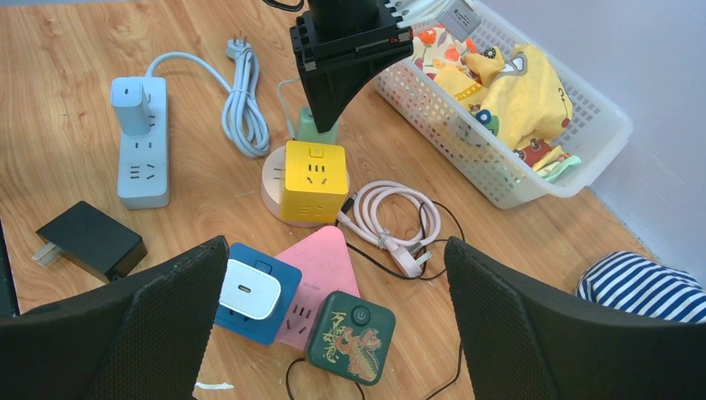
Input: Along the viewing direction, how far away is point (263, 65)?
1. 53.5 cm
2. 37.5 cm
Output: 1.
Input: which one is more distant point (212, 283) or point (590, 188)
1. point (212, 283)
2. point (590, 188)
Output: 2.
Input: Need depth of point (126, 212) from the camera.
1. 89.4 cm
2. 140.7 cm
3. 36.1 cm
4. 56.8 cm
Output: 3.
Input: How far away does point (22, 223) sit from the point where this was shot?
1. 57.2 cm
2. 33.0 cm
Output: 2.
